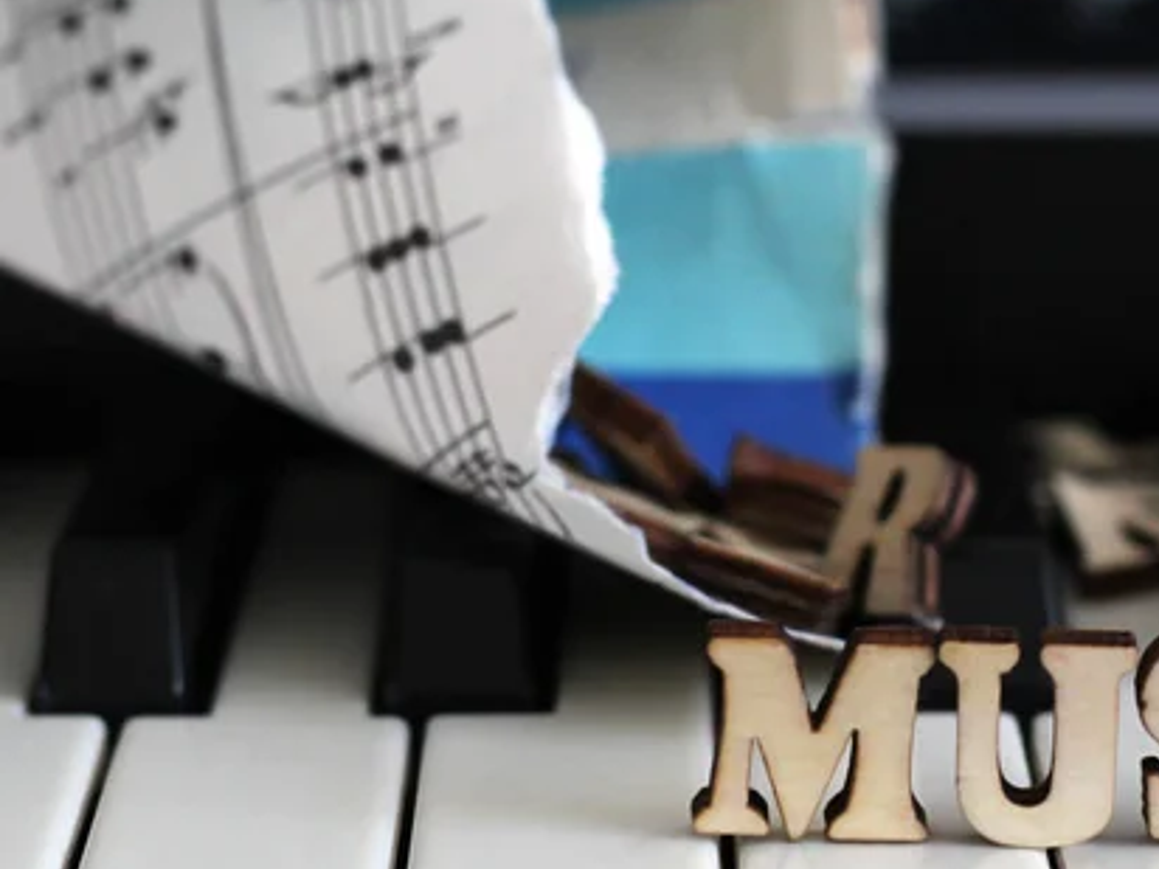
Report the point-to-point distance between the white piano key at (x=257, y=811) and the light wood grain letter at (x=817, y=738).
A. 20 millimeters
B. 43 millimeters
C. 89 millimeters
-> B
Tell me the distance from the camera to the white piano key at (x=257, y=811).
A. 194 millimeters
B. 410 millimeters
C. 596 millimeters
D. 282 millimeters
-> D
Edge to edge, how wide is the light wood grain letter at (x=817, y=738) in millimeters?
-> 16 millimeters
